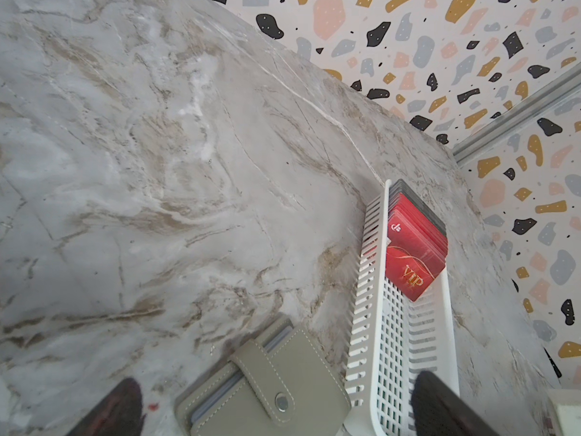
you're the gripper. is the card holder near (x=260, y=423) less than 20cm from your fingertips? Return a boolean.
True
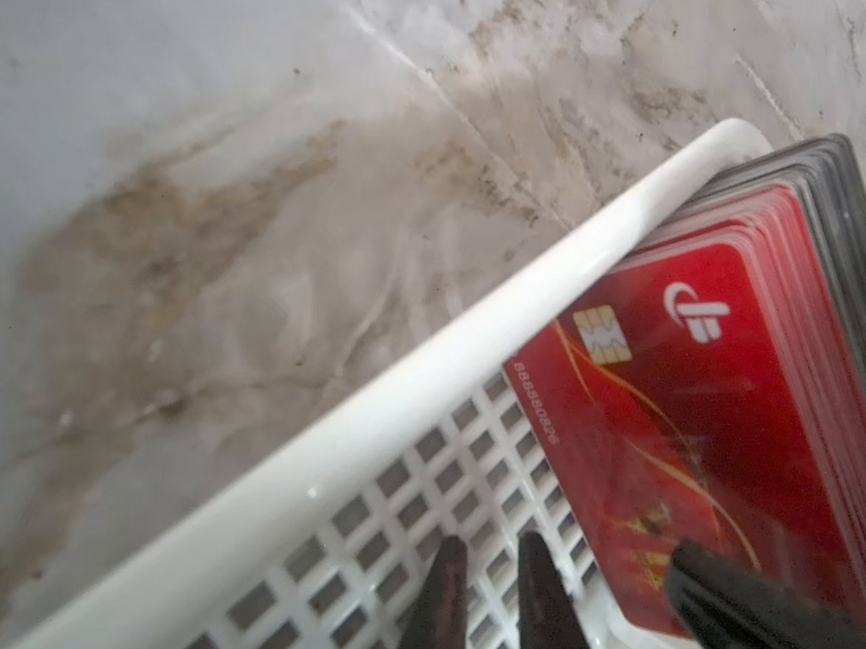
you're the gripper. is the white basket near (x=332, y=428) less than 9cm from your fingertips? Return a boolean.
True
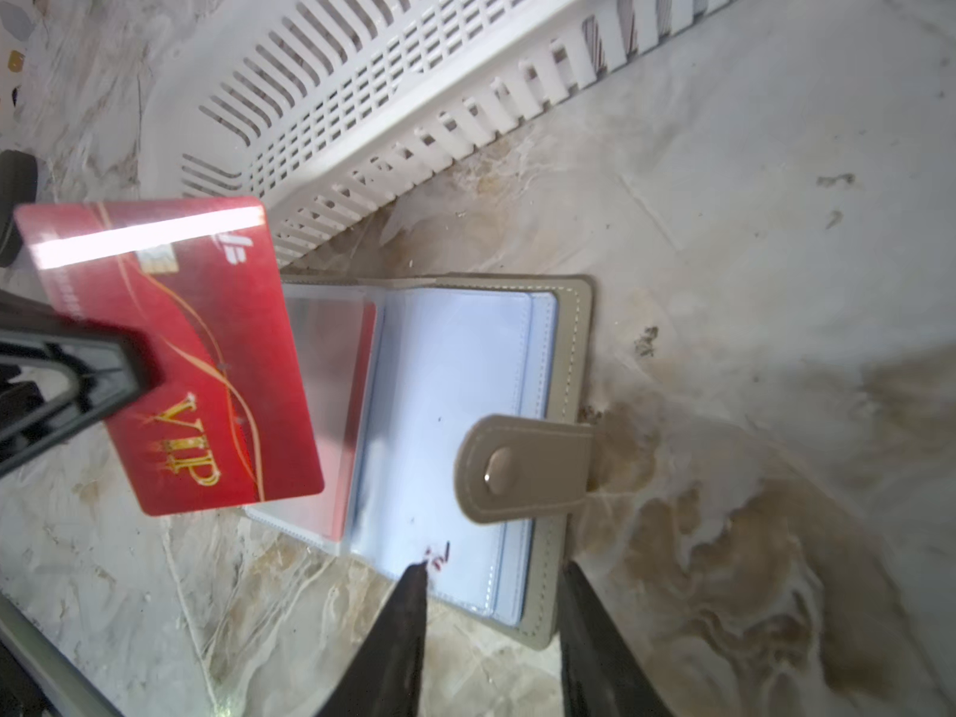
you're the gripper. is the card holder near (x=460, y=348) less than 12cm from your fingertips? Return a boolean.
True
